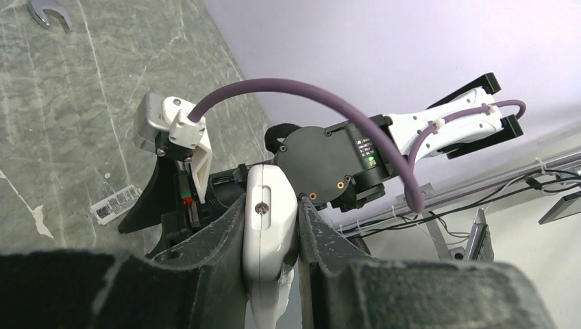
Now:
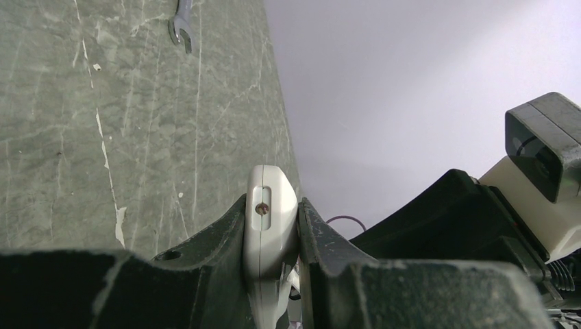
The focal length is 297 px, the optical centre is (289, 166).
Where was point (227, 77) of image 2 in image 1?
[134, 41]
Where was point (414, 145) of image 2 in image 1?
[368, 44]
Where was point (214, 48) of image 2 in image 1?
[106, 14]
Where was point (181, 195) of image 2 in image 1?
[107, 175]
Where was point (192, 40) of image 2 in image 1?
[67, 17]
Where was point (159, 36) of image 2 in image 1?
[21, 27]
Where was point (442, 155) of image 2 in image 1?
[399, 46]
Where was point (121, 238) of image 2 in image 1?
[47, 232]
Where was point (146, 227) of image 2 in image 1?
[73, 215]
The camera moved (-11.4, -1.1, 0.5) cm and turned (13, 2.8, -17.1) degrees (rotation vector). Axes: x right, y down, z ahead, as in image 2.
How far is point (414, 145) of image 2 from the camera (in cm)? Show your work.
In image 1: (368, 44)
Lens distortion: small
Corrected for the turn = (368, 44) rotated by (-13, -2.8, 17.1) degrees = (369, 141)
Disparity in x = 369 - 414 = -45 px
Pixels from centre = 369 - 289 = 80 px
Depth = (focal length * move right - pixels from centre * move ahead) / disparity = (297 * (-11.4) - 80 * 0.5) / (-45) = (-3385.8 - 40) / (-45) = -3425.8 / (-45) = 76.1 cm
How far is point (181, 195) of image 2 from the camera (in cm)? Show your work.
In image 1: (107, 175)
Lens distortion: small
Corrected for the turn = (107, 175) rotated by (-13, -2.8, 17.1) degrees = (80, 185)
Disparity in x = 80 - 181 = -101 px
Pixels from centre = 80 - 289 = -209 px
Depth = (focal length * move right - pixels from centre * move ahead) / disparity = (297 * (-11.4) - (-209) * 0.5) / (-101) = (-3385.8 - (-104.5)) / (-101) = -3281.3 / (-101) = 32.5 cm
